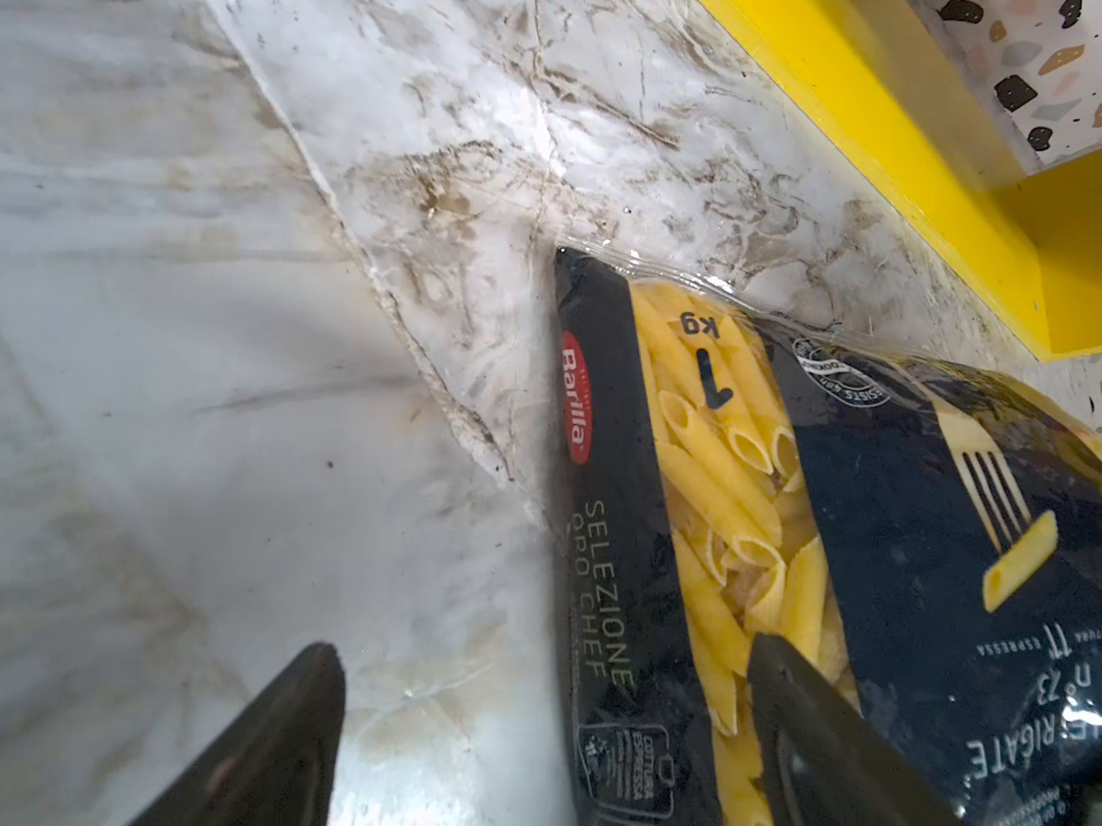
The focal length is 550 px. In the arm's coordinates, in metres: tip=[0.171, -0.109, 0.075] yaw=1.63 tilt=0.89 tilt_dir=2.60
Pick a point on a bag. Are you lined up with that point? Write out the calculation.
Bag: at (844, 495)
Going straight down, the gripper lands at: (394, 616)
Gap right in the picture: about 0.099 m
Gap up in the picture: about 0.029 m
Picture right, in the arm's axes = (cos(yaw), sin(yaw)) = (cos(1.63), sin(1.63)) = (-0.059, 0.998)
Picture up, in the arm's axes = (-sin(yaw), cos(yaw)) = (-0.998, -0.059)
Move = gap right * picture right + gap up * picture up = 0.099 * (-0.059, 0.998) + 0.029 * (-0.998, -0.059) = (-0.035, 0.097) m
Goal = tip + move = (0.171, -0.109) + (-0.035, 0.097) = (0.136, -0.012) m
Distance to move = sqrt((-0.035)^2 + 0.097^2) = 0.103 m
Lined up (within 0.02 m)? 0.103 >= 0.02, so no
